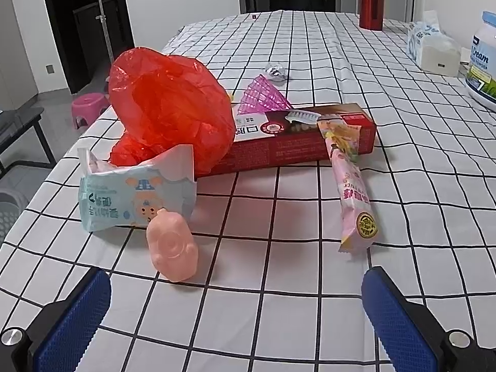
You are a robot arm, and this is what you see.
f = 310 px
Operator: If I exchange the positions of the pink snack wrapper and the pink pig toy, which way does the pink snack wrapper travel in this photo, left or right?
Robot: Left.
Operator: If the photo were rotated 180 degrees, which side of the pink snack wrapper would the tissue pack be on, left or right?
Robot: Left.
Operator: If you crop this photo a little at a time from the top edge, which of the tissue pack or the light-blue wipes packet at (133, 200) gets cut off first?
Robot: The tissue pack.
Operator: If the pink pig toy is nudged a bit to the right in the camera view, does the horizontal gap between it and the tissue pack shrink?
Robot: Yes.
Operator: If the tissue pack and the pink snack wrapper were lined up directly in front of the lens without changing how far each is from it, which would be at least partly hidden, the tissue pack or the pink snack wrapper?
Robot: The tissue pack.
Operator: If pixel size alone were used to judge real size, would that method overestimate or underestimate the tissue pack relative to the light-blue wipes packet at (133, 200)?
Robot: Underestimate.
